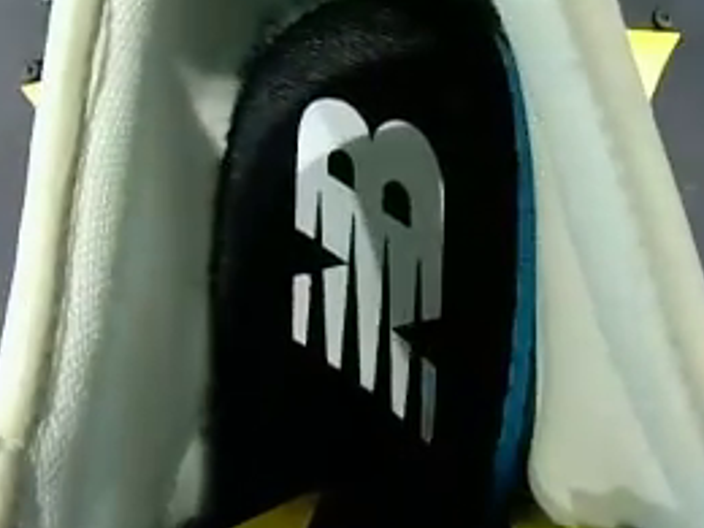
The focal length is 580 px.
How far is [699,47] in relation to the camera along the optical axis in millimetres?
132

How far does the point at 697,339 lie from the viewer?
0.159 feet

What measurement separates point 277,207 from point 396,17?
44 mm

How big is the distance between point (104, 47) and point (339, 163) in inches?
2.17

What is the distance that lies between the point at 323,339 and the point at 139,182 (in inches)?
1.99

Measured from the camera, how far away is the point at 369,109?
106 mm

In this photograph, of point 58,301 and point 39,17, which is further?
point 39,17

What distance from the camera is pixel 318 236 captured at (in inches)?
4.17

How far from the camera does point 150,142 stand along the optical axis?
6.9 centimetres

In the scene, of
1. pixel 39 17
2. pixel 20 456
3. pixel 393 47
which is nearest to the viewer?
pixel 20 456

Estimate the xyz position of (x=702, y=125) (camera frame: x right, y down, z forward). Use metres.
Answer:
(0.093, -0.038, 0.130)

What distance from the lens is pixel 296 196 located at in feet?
0.351

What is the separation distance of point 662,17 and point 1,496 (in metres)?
0.112

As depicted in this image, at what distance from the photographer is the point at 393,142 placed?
0.340 feet

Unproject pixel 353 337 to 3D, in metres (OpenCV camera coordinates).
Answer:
(0.000, 0.014, 0.106)

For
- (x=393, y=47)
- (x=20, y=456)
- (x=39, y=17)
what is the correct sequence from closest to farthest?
(x=20, y=456), (x=393, y=47), (x=39, y=17)

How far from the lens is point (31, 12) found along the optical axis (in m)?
0.157

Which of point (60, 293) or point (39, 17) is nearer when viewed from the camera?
point (60, 293)

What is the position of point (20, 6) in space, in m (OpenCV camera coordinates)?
(-0.116, -0.088, 0.158)

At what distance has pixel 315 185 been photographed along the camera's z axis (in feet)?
0.348

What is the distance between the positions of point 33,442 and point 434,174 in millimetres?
77

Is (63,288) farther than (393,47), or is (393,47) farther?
(393,47)

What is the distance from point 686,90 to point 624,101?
0.111m
